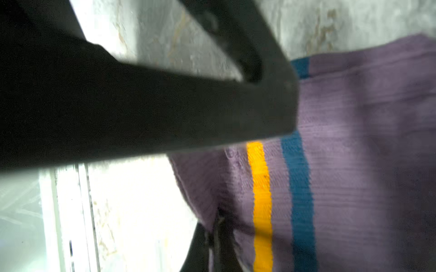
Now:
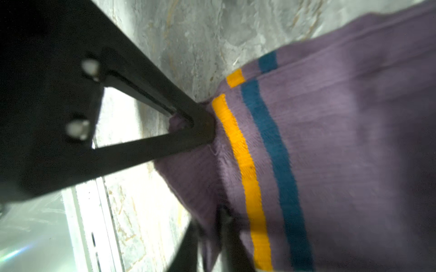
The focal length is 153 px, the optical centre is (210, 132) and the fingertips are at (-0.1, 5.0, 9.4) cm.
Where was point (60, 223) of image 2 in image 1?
[35, 227]
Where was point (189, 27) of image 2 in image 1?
[195, 51]
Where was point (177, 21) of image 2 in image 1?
[184, 42]
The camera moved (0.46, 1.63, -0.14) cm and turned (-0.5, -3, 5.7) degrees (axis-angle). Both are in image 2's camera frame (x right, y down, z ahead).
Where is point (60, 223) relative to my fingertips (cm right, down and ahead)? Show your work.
Match in image 1: (35, 227)
Lens distortion: small
Without the rotation = (35, 227) rotated by (0.5, 3, -5.7) degrees = (63, 236)
Parallax in y = 236 − 223 = 13 px
Pixels from centre = 236 − 132 = 104 px
Depth = (focal length × move down − pixels from centre × move ahead) ÷ parallax = (153 × 1.63 − 104 × (-0.14)) ÷ 13 = (249.39 − (-14.56)) ÷ 13 = 263.95 ÷ 13 = 20.3 cm
Right of the camera ≈ -20.0 cm
Down from the camera ≈ 11.4 cm
Offset = (right, down, depth) − fingertips = (-20.0, 11.4, 20.3) − (-0.1, 5.0, 9.4) = (-19.9, 6.4, 10.9) cm
Between the fingers? no
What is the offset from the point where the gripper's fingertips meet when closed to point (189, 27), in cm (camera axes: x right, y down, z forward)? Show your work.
Match in image 1: (195, 51)
Lens distortion: small
Without the rotation = (195, 51) rotated by (0.5, 3, -5.7) degrees = (195, 51)
Parallax in y = 51 − 27 = 24 px
Pixels from centre = 51 − 132 = -81 px
Depth = (focal length × move down − pixels from centre × move ahead) ÷ parallax = (153 × 1.63 − (-81) × (-0.14)) ÷ 24 = (249.39 − 11.34) ÷ 24 = 238.05 ÷ 24 = 9.9 cm
Right of the camera ≈ -1.3 cm
Down from the camera ≈ -6.4 cm
Offset = (right, down, depth) − fingertips = (-1.3, -6.4, 9.9) − (-0.1, 5.0, 9.4) = (-1.2, -11.4, 0.5) cm
Between the fingers? no
